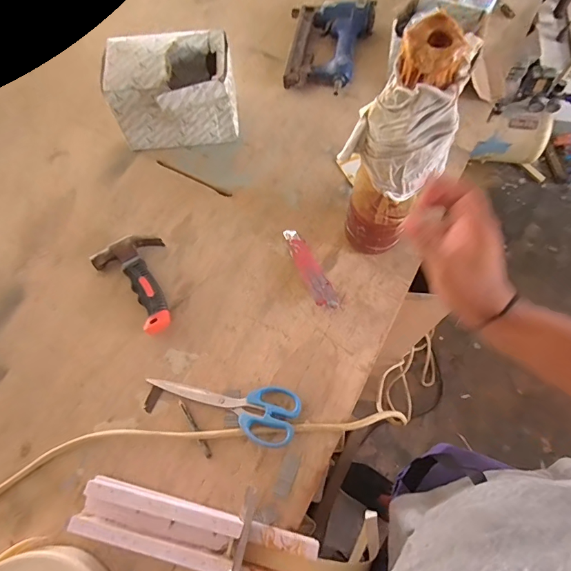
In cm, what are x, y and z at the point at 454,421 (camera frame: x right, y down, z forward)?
(54.8, 43.9, 128.9)

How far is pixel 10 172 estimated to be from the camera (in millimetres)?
693

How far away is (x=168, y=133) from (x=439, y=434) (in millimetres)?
1175

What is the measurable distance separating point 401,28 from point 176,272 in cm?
59.9

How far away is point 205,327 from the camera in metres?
0.571

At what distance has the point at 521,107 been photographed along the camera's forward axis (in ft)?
4.714

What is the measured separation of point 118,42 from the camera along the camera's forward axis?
2.064 feet

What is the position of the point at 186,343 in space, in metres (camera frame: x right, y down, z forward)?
(-0.140, 0.082, 0.565)

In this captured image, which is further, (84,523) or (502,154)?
(502,154)

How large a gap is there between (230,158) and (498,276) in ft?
1.622

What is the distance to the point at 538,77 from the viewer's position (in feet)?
4.374

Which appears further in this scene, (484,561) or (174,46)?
(174,46)

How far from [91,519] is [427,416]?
1.099 meters

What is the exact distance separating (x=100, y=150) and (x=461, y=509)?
0.746 m

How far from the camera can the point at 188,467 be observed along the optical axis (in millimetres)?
497

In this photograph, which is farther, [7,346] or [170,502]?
[7,346]

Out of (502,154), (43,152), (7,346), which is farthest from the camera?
(502,154)

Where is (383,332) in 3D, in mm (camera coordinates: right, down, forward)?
(137, 67, 561)

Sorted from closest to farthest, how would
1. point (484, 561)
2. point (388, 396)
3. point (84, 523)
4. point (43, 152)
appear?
point (484, 561), point (84, 523), point (43, 152), point (388, 396)

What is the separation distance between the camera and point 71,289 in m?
0.596

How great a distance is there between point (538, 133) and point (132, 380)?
5.351ft

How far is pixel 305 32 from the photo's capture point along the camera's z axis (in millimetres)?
771

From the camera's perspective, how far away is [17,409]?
1.760 ft
